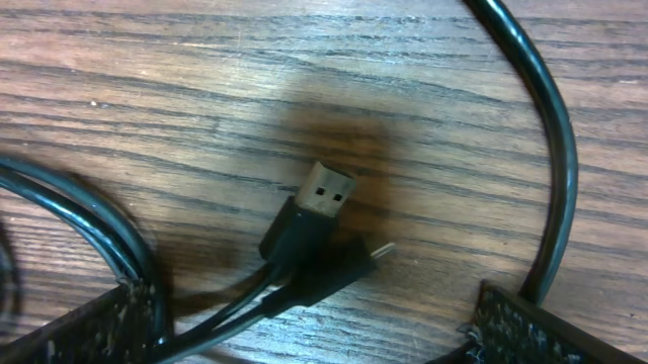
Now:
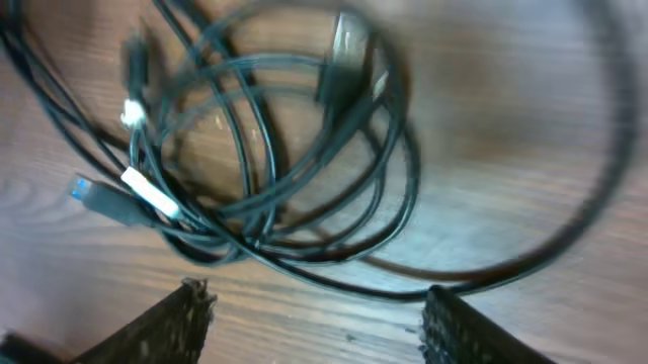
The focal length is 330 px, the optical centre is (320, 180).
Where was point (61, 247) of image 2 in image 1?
out of view
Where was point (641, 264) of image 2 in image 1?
out of view
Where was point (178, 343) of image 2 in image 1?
on the gripper
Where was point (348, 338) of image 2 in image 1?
out of view
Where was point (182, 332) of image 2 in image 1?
on the gripper
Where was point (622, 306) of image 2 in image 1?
out of view
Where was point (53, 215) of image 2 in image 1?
out of view
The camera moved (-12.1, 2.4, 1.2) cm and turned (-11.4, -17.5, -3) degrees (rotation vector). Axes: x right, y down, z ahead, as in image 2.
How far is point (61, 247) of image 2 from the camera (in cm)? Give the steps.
Same point in image 1: out of view, so can't triangulate
Depth ≈ 26.4 cm
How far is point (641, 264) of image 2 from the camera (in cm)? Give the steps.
Same point in image 1: out of view, so can't triangulate
Depth ≈ 11.8 cm
